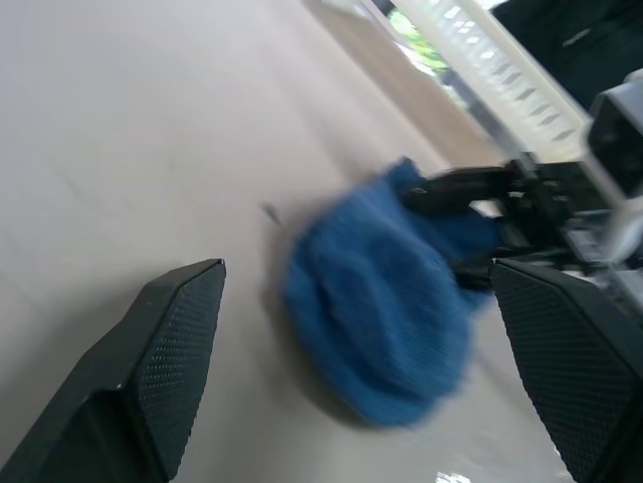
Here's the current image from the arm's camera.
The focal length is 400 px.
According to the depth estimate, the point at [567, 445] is 7 centimeters from the camera.
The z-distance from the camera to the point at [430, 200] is 22 centimeters.
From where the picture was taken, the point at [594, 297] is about 7 centimeters away.
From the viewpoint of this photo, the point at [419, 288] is 13 centimeters away.
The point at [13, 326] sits 8 centimeters from the camera.
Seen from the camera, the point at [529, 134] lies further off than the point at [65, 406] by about 29 centimeters.
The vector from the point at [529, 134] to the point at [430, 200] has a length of 19 centimeters.
